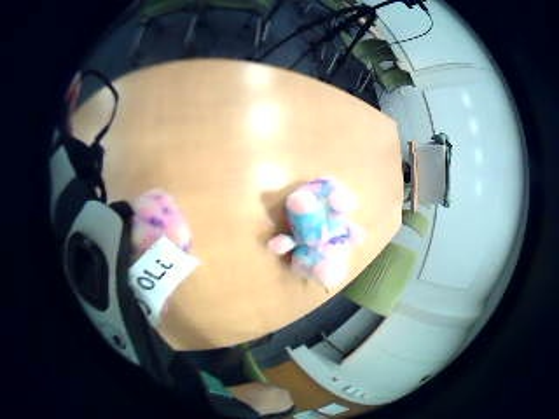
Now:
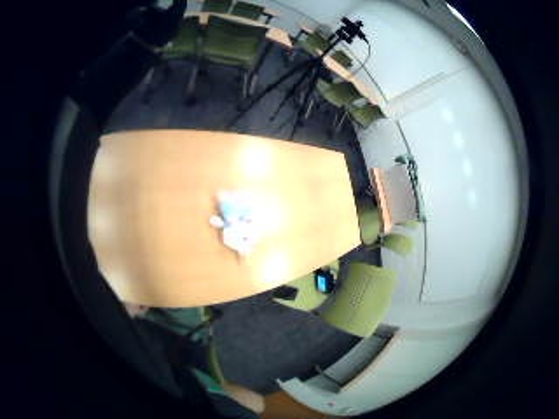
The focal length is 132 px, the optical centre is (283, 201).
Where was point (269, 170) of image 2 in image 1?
[348, 133]
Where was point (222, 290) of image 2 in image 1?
[280, 317]
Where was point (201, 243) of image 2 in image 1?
[251, 275]
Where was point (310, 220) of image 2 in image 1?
[377, 208]
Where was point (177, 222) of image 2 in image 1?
[195, 251]
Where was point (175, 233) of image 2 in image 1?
[196, 270]
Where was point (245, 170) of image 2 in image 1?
[319, 129]
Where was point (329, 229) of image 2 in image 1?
[387, 216]
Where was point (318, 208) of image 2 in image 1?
[384, 191]
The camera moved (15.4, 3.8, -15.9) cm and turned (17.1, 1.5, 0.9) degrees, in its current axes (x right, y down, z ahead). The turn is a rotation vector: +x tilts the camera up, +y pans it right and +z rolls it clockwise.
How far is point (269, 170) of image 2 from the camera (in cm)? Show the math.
Match in image 1: (348, 133)
Lens distortion: too large to triangulate
Depth by eye ≈ 39.8 cm
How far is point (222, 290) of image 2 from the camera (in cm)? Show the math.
Match in image 1: (280, 317)
Lens distortion: too large to triangulate
Depth by eye ≈ 28.3 cm
